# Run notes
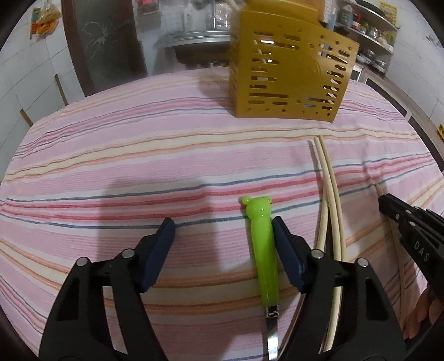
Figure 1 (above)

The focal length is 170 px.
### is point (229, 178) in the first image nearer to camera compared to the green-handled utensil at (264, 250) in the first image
no

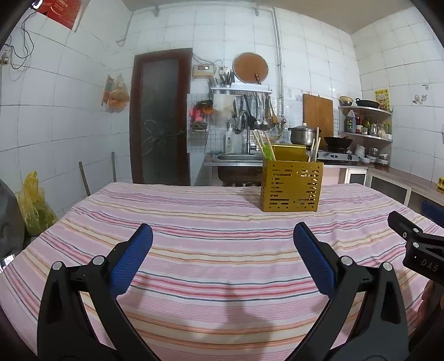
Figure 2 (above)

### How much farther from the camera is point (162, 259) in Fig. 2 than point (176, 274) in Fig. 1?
13.2 cm

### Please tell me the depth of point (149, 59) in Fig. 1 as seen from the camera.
106.0 cm

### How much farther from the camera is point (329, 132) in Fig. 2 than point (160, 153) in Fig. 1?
150.4 cm

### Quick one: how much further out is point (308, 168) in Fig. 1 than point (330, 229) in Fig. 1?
3.5 cm

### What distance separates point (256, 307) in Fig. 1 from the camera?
8.6 cm

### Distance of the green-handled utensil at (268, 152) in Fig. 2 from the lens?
38.4 cm

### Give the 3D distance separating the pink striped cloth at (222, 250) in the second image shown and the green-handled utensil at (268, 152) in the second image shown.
23.8 cm

